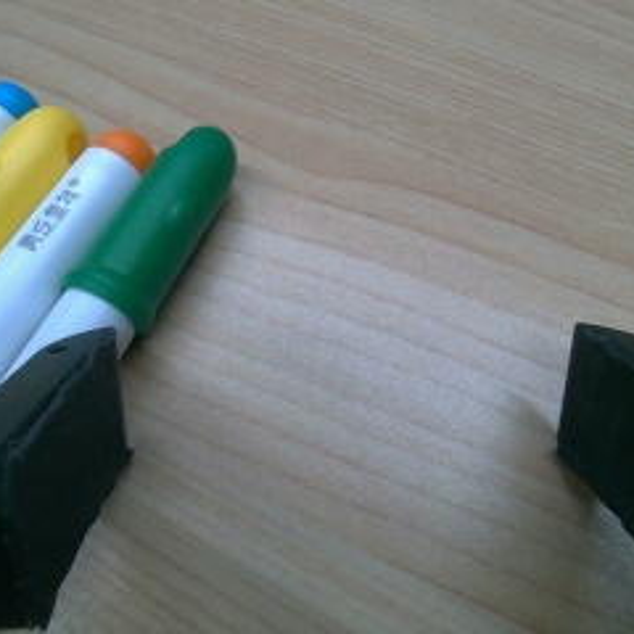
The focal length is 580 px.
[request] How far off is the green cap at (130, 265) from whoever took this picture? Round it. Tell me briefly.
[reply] It's 9 centimetres away.
